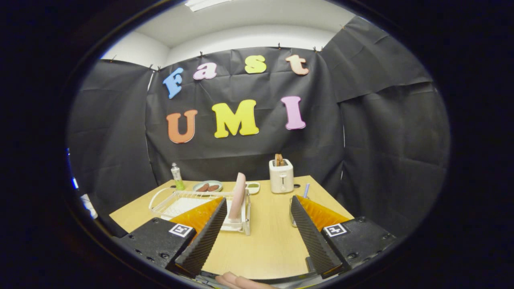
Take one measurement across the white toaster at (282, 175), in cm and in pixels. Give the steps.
Real size ~ 12.3 cm
Opposite edges: (270, 176), (293, 175)
Size in the image = sqrt((293 - 270)**2 + (176 - 175)**2) = 23 px
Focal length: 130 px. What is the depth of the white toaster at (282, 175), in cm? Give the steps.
Distance = focal length * real size / size in the image = 130 * 12.3 / 23 = 69.5 cm
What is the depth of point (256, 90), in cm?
93.5
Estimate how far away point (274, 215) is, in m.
0.456
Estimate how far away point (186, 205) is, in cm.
49.5
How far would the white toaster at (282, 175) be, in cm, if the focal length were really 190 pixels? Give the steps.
Distance = focal length * real size / size in the image = 190 * 12.3 / 23 = 101.6 cm
